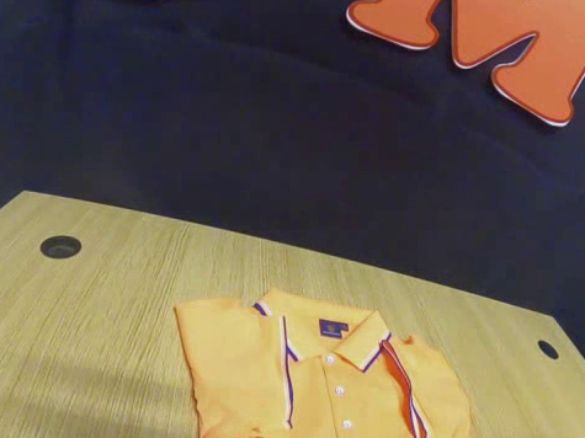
depth reading for point (519, 316): 67.3 cm
point (203, 432) or point (110, 236) nearer camera: point (203, 432)
more distant of point (115, 113) / point (52, 330): point (115, 113)
camera depth of point (466, 326): 56.9 cm
range point (466, 326) to point (203, 432): 46.4 cm
estimated depth of point (308, 327): 45.5 cm
